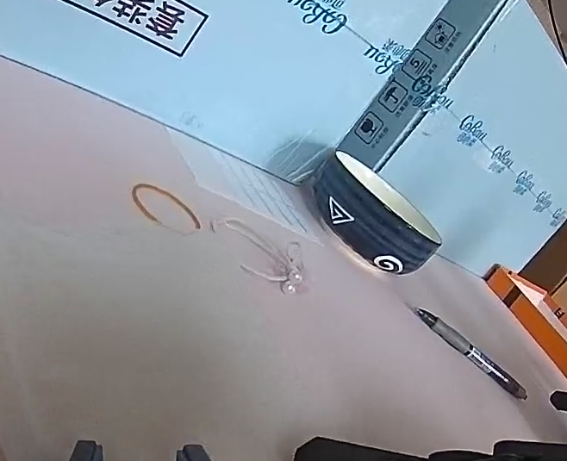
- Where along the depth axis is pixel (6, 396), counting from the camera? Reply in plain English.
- Depth: 0.163 meters.
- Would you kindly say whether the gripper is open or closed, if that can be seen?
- It isn't clear from this view.
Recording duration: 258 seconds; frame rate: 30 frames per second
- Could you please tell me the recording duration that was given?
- The recording duration given was 258 seconds.
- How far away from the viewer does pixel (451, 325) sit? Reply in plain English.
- I'd say 0.557 meters.
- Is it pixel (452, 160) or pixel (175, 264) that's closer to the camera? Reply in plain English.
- Pixel (175, 264) sits closer.
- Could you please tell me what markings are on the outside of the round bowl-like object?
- It has a white triangular outline and a white spiral on its dark, banded side.
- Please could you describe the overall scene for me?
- A pale surface holds several small items, including a pen, a thin orange-brown ring, a light-coloured loop with pearl-like beads and a round container. Large light-blue printed packaging stands behind them, and an orange object is at the right edge. Some dark parts show along the bottom of the view.
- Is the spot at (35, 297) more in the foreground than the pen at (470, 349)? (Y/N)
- Y.
